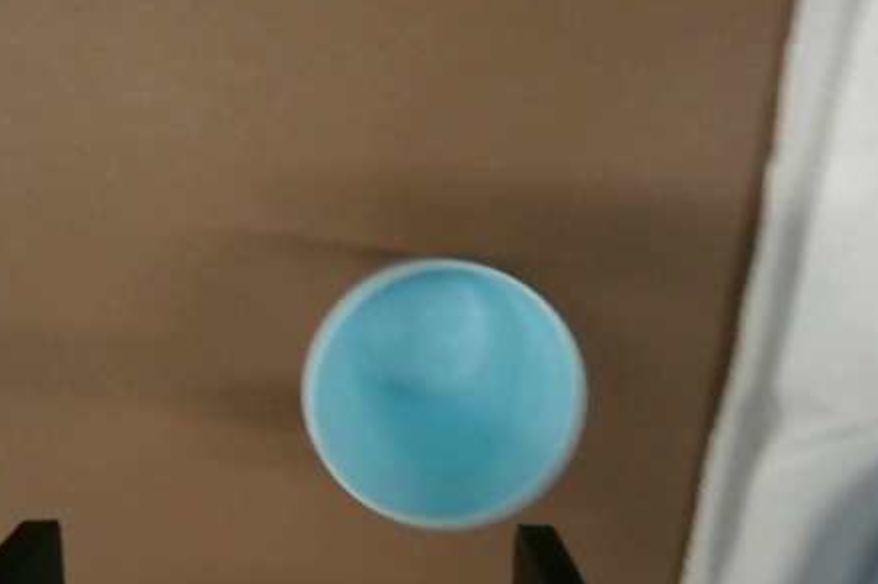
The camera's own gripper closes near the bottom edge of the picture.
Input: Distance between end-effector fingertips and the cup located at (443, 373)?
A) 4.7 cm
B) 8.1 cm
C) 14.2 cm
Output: C)
